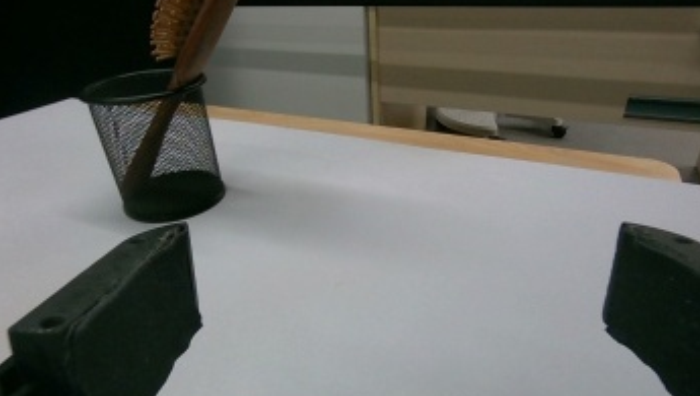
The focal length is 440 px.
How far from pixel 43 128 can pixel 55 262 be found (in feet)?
1.159

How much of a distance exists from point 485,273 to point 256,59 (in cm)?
160.2

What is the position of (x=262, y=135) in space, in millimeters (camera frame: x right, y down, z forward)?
(-97, -70, 500)

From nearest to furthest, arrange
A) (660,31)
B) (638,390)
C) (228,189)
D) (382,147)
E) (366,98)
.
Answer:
(638,390) < (228,189) < (382,147) < (660,31) < (366,98)

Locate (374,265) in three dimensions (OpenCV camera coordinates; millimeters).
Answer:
(16, 42, 278)

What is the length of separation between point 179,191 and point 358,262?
15.3 centimetres

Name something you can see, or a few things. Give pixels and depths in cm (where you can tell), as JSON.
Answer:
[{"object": "wooden paddle hairbrush", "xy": [189, 7], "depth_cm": 30.1}, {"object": "black mesh cup", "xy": [153, 143]}]

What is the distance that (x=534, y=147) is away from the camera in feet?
1.583

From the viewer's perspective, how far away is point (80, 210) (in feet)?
1.211

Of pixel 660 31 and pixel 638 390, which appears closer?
pixel 638 390

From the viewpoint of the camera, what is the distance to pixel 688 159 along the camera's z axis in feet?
5.578

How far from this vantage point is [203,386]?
20.5 cm

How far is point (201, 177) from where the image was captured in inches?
13.72

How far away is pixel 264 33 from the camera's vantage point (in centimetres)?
163.5

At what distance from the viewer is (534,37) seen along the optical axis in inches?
49.62

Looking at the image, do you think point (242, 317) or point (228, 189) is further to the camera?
point (228, 189)

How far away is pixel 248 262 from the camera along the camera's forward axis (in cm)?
29.0

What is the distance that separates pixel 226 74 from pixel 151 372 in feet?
6.044
